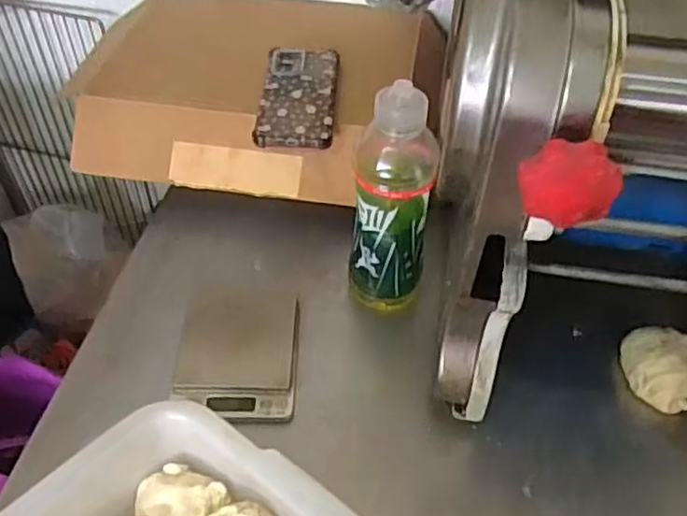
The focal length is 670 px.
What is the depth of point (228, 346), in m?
0.600
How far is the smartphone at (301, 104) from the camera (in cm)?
71.5
